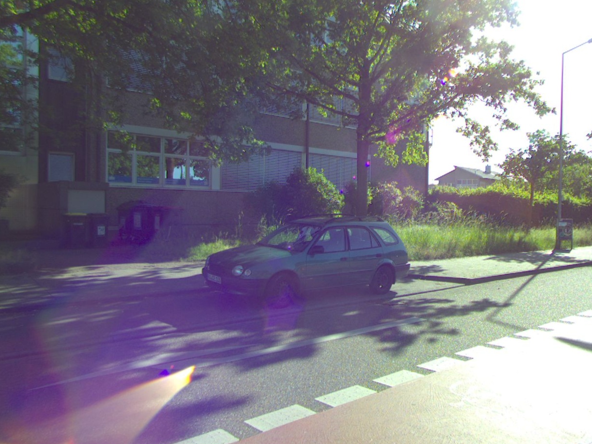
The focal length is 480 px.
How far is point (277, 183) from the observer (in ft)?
68.0

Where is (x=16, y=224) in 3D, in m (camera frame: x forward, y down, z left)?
(17.06, 0.08, 9.73)

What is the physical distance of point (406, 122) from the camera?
16.7 meters

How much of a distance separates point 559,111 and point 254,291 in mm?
14091

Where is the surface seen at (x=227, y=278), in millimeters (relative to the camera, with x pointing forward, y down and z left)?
(7692, 864, 1090)

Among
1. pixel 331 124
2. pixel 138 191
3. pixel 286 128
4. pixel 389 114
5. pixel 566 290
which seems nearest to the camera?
pixel 566 290

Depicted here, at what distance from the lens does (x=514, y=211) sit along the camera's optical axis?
1073 inches

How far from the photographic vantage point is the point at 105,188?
19.1 meters

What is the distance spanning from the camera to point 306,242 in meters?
8.49

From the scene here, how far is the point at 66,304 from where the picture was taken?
751cm

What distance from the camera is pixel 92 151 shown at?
1871cm

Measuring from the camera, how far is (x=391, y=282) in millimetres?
9457

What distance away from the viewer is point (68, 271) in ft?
32.5

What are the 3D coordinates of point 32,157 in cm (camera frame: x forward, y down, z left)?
(1727, -221, 930)

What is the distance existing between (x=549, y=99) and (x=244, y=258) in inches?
539

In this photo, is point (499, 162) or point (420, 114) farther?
point (499, 162)

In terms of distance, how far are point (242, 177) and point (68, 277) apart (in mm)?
14210

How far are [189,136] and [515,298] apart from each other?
6645 mm

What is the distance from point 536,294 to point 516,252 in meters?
8.21

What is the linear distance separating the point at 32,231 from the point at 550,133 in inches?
943

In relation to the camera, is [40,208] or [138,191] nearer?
[40,208]

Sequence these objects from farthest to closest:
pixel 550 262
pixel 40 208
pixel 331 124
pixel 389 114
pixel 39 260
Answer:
1. pixel 331 124
2. pixel 40 208
3. pixel 389 114
4. pixel 550 262
5. pixel 39 260

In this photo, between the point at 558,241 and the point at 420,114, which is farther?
the point at 558,241
